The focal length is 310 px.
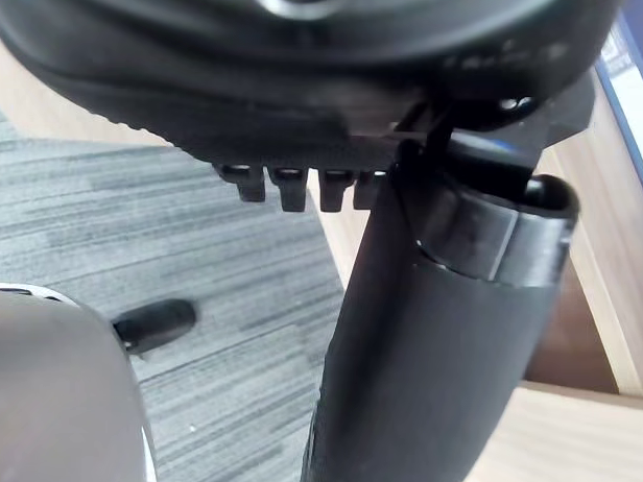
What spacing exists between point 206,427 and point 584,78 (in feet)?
2.063

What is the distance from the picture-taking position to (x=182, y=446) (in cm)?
50.6

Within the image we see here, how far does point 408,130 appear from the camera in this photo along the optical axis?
2.07 inches

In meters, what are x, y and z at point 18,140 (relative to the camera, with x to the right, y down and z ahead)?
(-0.488, -0.162, 0.531)

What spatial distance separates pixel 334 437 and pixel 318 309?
0.592 m

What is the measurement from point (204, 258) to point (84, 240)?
18.0 centimetres

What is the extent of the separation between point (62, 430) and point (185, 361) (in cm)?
40.9

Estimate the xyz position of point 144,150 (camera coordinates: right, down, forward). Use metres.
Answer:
(-0.321, -0.163, 0.596)

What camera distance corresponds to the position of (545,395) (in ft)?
0.913

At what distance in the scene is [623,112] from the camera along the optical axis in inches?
11.72

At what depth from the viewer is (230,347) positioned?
0.566 meters

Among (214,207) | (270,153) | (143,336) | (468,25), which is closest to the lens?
(468,25)

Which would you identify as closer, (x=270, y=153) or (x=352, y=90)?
(x=352, y=90)

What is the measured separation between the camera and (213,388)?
1.775 feet

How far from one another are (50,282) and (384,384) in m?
0.623

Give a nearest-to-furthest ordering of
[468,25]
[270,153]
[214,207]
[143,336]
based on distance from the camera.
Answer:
[468,25] < [270,153] < [143,336] < [214,207]

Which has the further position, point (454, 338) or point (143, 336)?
point (143, 336)

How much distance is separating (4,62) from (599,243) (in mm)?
619

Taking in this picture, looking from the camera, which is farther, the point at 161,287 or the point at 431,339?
the point at 161,287

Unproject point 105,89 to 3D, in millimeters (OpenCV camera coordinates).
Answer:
(-31, -21, 47)

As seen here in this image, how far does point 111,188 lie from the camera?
1.844ft

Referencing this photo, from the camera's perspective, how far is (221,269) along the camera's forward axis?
0.593 m

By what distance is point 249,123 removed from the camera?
5.4cm
